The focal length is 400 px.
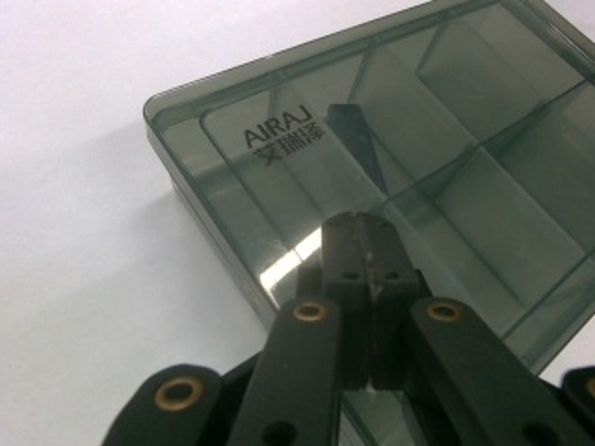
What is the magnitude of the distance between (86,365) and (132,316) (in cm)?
2.0

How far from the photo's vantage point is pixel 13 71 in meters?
0.179

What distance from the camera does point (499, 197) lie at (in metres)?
0.149

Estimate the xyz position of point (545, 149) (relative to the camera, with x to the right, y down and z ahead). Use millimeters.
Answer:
(108, -32, 170)

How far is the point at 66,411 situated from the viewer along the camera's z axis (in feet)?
0.410

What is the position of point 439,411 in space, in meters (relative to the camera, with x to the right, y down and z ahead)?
(0.023, 0.030, 0.064)

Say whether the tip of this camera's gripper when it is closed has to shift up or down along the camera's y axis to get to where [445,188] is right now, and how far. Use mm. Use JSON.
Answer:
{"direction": "up", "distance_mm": 21}

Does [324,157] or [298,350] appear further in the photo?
[324,157]

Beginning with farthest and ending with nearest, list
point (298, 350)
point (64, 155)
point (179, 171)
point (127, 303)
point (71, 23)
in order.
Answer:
point (71, 23) > point (64, 155) > point (127, 303) > point (179, 171) > point (298, 350)

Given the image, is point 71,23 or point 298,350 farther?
point 71,23

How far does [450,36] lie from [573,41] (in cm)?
6.0

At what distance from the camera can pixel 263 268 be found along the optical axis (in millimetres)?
106

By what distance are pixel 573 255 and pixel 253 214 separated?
0.356 feet

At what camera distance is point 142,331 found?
0.139 metres

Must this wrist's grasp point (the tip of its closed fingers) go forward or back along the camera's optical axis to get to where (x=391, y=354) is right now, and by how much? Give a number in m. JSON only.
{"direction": "back", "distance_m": 0.035}

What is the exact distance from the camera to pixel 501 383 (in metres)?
0.053

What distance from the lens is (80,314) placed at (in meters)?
0.138

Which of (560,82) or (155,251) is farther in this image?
(560,82)

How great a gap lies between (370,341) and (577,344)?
0.135 metres

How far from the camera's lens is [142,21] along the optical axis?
0.672 ft

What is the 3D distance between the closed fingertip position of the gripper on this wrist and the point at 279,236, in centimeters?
2.0

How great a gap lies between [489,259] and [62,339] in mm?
164

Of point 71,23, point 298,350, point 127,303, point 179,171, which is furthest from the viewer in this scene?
point 71,23

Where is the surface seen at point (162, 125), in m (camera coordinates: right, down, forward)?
(-0.041, -0.030, 0.125)

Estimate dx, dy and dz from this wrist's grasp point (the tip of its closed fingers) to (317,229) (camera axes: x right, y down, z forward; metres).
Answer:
(-0.009, -0.005, 0.004)

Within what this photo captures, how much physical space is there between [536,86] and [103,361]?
20.4 centimetres

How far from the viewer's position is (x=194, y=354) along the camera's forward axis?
138mm
